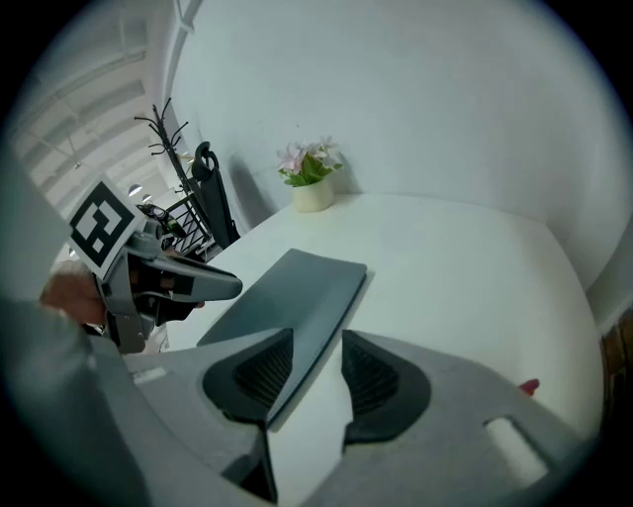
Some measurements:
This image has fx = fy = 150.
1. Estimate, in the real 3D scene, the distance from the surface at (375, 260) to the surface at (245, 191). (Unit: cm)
Approximately 103.1 centimeters
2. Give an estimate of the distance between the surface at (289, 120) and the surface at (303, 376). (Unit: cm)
Approximately 68.7 centimeters
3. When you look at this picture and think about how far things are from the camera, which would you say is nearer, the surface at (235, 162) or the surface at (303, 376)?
The surface at (303, 376)
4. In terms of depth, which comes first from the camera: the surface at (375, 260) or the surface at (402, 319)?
The surface at (402, 319)
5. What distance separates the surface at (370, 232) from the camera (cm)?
Approximately 28.1 centimeters
